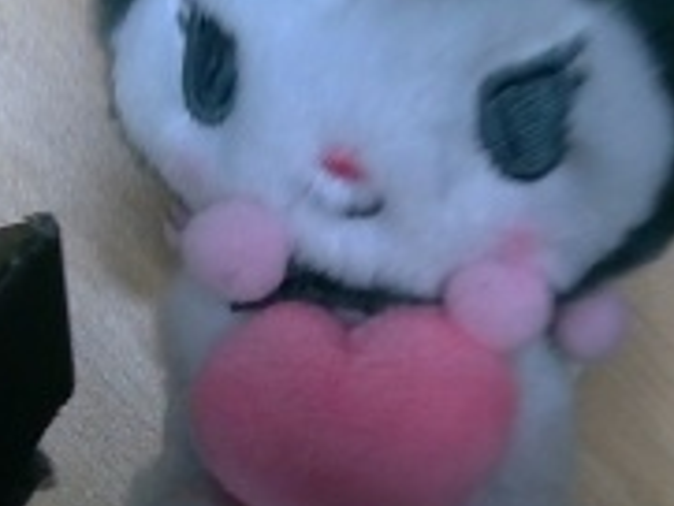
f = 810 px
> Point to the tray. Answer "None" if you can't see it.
None
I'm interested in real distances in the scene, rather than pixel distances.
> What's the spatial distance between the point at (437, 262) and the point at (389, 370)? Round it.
roughly 1 cm
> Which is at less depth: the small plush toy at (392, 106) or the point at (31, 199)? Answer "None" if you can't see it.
the small plush toy at (392, 106)
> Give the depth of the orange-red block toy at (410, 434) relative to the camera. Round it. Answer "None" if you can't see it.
None
